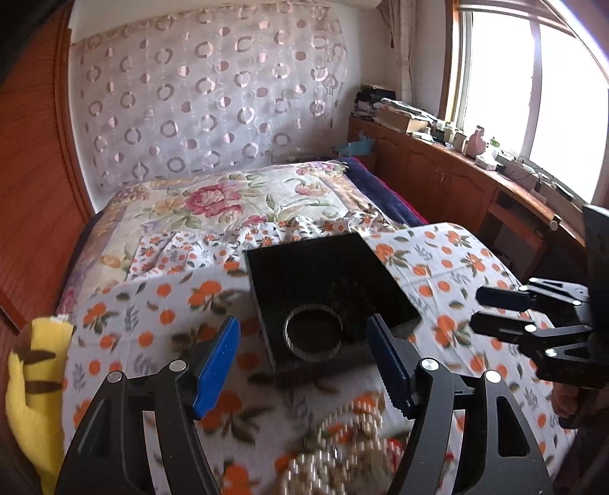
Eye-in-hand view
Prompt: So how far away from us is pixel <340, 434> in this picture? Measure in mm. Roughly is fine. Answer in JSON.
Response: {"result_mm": 148}

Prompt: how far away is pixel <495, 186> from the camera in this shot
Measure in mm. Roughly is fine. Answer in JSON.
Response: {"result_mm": 891}

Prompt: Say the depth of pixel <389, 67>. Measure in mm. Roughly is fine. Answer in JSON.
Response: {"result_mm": 1546}

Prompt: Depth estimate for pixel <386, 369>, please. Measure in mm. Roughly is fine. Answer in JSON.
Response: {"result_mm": 82}

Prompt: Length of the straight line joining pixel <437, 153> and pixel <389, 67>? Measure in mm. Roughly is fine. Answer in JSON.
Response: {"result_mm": 1189}

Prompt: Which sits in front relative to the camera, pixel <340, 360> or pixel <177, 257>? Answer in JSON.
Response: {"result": "pixel <340, 360>"}

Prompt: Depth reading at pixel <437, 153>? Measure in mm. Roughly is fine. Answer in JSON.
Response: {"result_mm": 1205}

